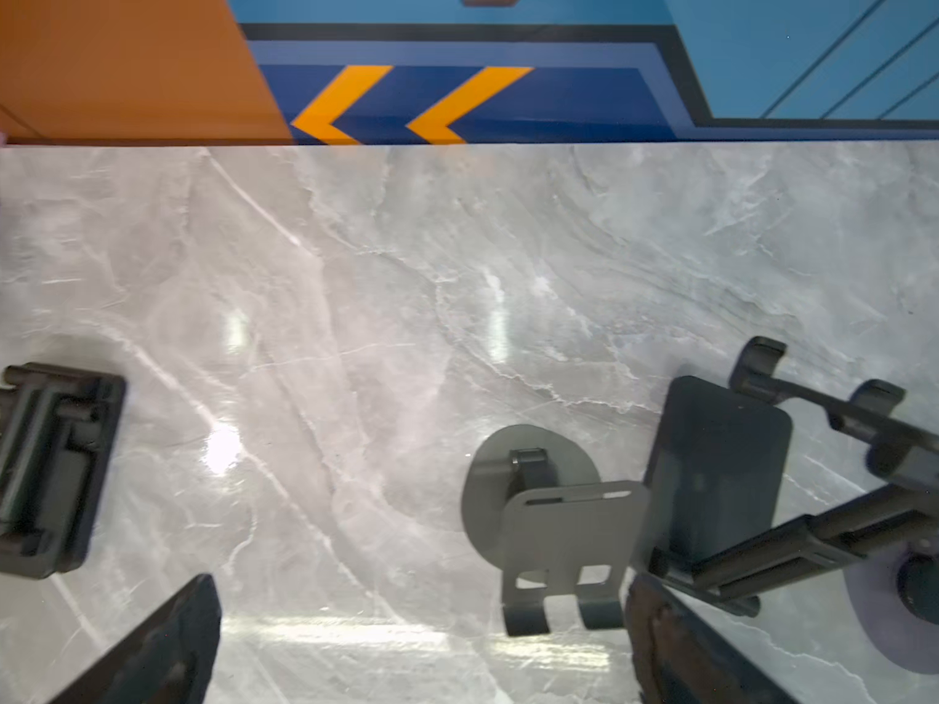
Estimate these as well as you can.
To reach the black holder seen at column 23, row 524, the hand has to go left.
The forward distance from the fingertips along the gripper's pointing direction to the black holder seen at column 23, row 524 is 10.8 centimetres.
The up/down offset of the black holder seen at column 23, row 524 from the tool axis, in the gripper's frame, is 9.6 centimetres down.
